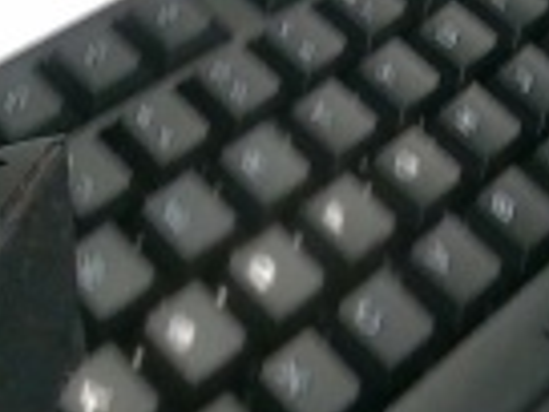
Prompt: Tell me how far into the scene the surface at [119, 18] sits, measured from the camera. (in cm)
Response: 18.9 centimeters

Prompt: what is distance between the surface at [211, 70] and the surface at [482, 341]
(in cm)
Response: 7.6 centimeters

Prompt: At what distance from the camera does the surface at [482, 341] appear (cm)?
Response: 15.6 centimeters

Prompt: am i right that the surface at [522, 58] is further from camera than the surface at [264, 276]
Reply YES or NO.
Response: YES

Prompt: What is the depth value of the surface at [421, 288] (cm)?
Response: 16.2 centimeters

Prompt: ok so the surface at [211, 70] and the surface at [171, 397], which one is further away from the camera in this shot
Response: The surface at [211, 70]

Prompt: What's the distance between the surface at [522, 58] and the surface at [171, 397] (cm)?
Response: 10.7 centimeters

Prompt: Kindly provide the distance between the surface at [421, 288] and the surface at [264, 276]. (in cm)
Response: 3.0 centimeters

